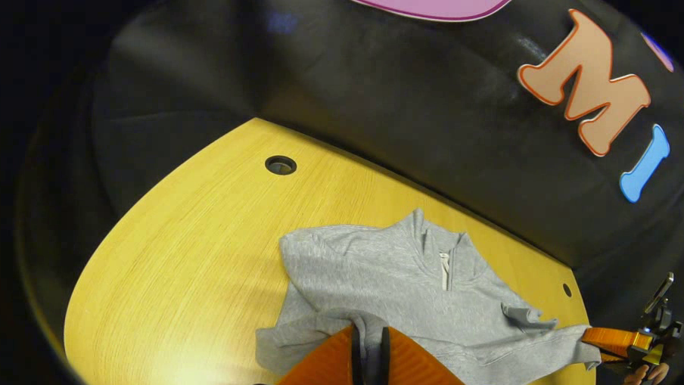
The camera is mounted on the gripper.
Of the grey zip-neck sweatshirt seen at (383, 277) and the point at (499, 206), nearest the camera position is the grey zip-neck sweatshirt seen at (383, 277).
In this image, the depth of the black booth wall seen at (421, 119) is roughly 36 cm.
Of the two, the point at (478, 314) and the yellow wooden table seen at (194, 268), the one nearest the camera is the yellow wooden table seen at (194, 268).
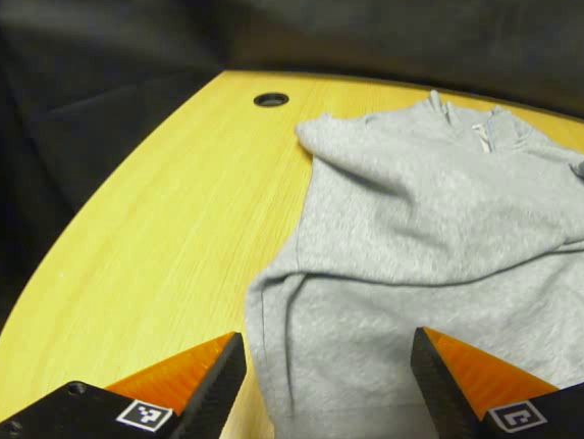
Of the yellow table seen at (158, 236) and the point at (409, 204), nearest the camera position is the point at (409, 204).
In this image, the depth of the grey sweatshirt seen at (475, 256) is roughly 21 cm.
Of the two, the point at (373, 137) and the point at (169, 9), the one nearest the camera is the point at (373, 137).
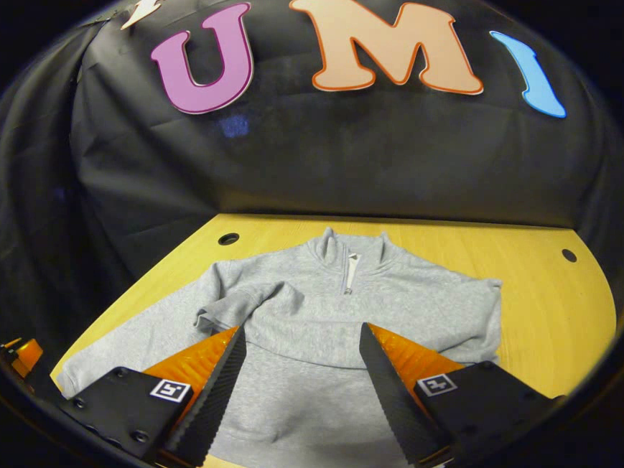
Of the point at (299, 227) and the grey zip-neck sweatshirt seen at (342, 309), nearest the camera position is the grey zip-neck sweatshirt seen at (342, 309).
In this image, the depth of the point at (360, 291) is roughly 31 cm.
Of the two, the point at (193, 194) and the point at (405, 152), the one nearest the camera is the point at (405, 152).
